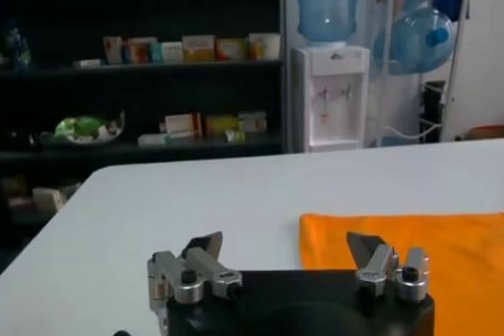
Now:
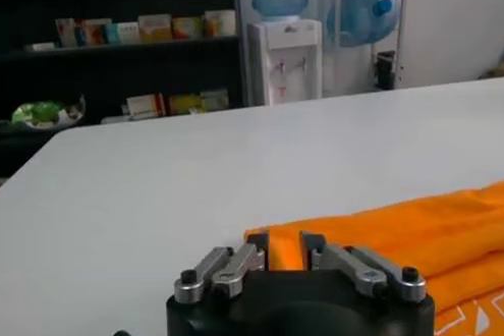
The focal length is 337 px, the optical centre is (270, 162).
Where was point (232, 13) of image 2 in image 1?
[277, 37]
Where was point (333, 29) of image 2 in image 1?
[381, 56]
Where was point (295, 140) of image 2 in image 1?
[358, 205]
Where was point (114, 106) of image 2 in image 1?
[152, 123]
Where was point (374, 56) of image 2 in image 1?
[421, 85]
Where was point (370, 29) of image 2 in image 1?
[421, 58]
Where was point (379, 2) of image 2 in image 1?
[433, 32]
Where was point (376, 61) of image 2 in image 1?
[423, 90]
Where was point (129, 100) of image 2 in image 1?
[167, 118]
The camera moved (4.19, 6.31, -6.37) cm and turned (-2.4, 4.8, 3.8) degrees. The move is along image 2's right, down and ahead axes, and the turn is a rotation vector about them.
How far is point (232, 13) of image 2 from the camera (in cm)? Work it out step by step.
Match in image 1: (277, 37)
Lens distortion: small
With the camera's turn undone = (277, 37) rotated by (2.4, -4.8, -3.8) degrees = (240, 21)
Disparity in x = 240 - 232 = 8 px, too small to triangulate
Depth: about 151.7 cm
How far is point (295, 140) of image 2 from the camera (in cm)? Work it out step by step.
Match in image 1: (358, 205)
Lens distortion: small
With the camera's turn undone = (358, 205) rotated by (2.4, -4.8, -3.8) degrees = (330, 185)
Disparity in y = 185 - 140 = 45 px
Pixels from centre = 185 - 162 = 23 px
Depth = (focal length * move down - pixels from centre * move ahead) / disparity = (337 * 6.31 - 23 * (-6.37)) / 45 = (2126.47 - (-146.51)) / 45 = 2272.98 / 45 = 50.5 cm
